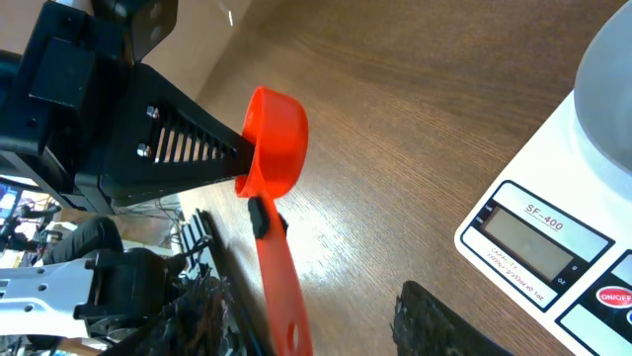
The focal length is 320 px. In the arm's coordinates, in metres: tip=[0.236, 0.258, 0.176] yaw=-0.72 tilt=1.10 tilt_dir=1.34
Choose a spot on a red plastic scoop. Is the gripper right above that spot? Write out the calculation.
Red plastic scoop: pixel (275, 125)
Where the gripper would land: (501, 323)
Error right in the picture ≈ -0.032 m
Error up in the picture ≈ 0.081 m
Picture right, in the arm's axes = (cos(yaw), sin(yaw)) = (cos(-0.72), sin(-0.72)) = (0.752, -0.659)
Picture up, in the arm's axes = (-sin(yaw), cos(yaw)) = (0.659, 0.752)
Move = error right · picture right + error up · picture up = -0.032 · (0.752, -0.659) + 0.081 · (0.659, 0.752) = (0.029, 0.082) m
Target = tip + move = (0.236, 0.258) + (0.029, 0.082) = (0.265, 0.340) m
Length of the move = √(0.029² + 0.082²) = 0.087 m
Lined up (within 0.02 m)? 0.087 ≥ 0.02, so no
